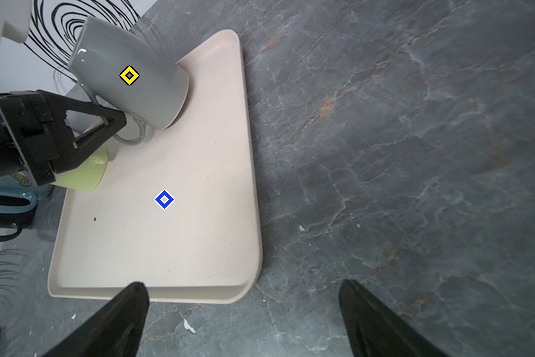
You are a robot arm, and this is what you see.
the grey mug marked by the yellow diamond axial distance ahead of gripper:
6.6 inches.
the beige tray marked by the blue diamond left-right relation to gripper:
Left.
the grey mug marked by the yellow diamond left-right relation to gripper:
Left.
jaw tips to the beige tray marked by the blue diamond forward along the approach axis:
5.5 inches.
